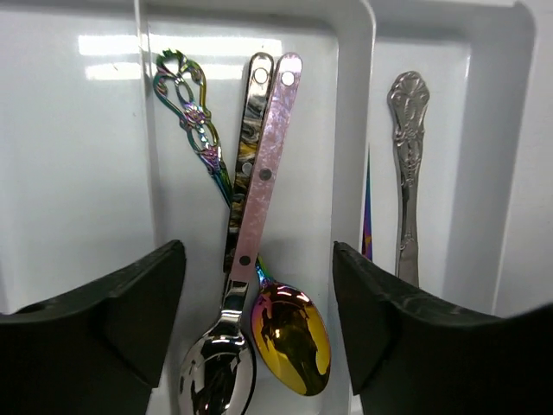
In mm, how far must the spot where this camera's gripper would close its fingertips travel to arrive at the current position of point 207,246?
53

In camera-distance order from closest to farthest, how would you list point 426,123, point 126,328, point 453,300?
point 126,328 → point 426,123 → point 453,300

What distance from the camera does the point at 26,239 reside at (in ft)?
0.554

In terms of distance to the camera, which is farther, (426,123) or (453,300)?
(453,300)

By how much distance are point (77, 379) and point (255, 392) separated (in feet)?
0.578

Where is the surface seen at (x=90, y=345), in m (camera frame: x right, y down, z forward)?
(-0.039, 0.029, 0.073)

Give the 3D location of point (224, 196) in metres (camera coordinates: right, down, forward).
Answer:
(-0.025, -0.008, 0.186)

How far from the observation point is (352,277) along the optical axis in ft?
0.371

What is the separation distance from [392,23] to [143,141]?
14.8 cm

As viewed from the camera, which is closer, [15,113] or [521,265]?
[15,113]

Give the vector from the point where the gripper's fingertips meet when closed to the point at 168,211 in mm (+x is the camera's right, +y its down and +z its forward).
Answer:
(-50, -16, 33)

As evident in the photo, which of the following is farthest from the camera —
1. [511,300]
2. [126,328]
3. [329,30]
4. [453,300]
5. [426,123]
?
[511,300]

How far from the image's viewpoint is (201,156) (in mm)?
179

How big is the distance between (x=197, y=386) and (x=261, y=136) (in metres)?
0.136

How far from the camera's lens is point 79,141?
16.5 cm

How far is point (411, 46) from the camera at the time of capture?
0.197 meters

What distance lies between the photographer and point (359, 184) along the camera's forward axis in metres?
0.175

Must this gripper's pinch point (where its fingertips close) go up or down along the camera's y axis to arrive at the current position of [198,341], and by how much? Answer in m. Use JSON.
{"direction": "down", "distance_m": 0.056}

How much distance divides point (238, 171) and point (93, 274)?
0.095 m

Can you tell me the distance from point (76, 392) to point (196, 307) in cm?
12.9

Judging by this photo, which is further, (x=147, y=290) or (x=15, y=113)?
(x=15, y=113)

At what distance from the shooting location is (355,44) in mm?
167

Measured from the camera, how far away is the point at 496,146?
198mm

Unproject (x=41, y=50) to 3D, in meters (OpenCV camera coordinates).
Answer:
(-0.104, -0.073, 0.152)

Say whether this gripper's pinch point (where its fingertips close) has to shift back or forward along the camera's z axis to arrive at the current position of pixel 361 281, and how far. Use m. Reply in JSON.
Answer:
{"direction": "back", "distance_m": 0.048}

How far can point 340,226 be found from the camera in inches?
7.78

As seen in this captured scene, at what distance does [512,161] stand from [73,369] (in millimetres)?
221
